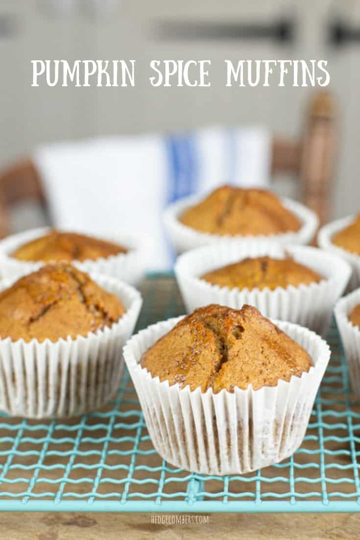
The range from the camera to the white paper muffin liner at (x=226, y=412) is 37.9 centimeters.
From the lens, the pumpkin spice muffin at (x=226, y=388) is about 37.6 centimeters away.
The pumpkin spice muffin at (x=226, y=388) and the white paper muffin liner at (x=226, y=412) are 0.9 centimeters apart.
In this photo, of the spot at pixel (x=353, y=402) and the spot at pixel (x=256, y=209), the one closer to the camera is the spot at pixel (x=353, y=402).
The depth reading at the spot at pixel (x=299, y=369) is 38.8 centimeters.
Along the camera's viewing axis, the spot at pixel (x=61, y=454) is 39.6 centimeters out.
